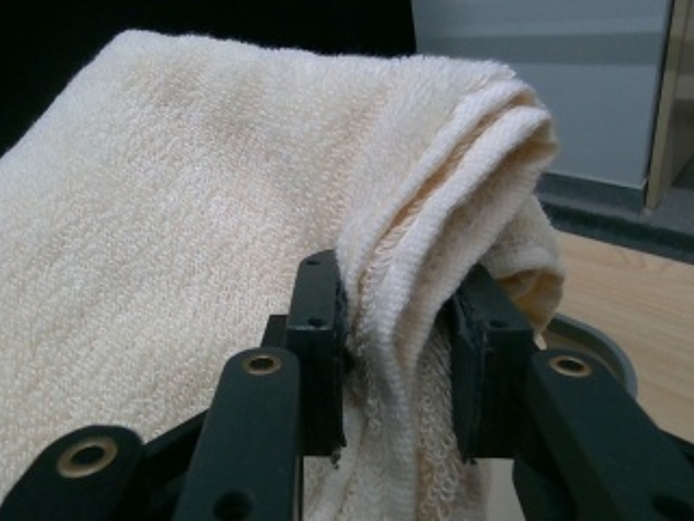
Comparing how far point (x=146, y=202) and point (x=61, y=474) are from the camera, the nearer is point (x=61, y=474).
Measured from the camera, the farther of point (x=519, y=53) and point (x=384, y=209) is point (x=519, y=53).
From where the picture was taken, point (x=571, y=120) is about 1.284 metres away.
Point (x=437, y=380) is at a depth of 0.087 metres.
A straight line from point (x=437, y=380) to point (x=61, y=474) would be 0.060 metres long.
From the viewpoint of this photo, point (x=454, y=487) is 0.084 metres away.
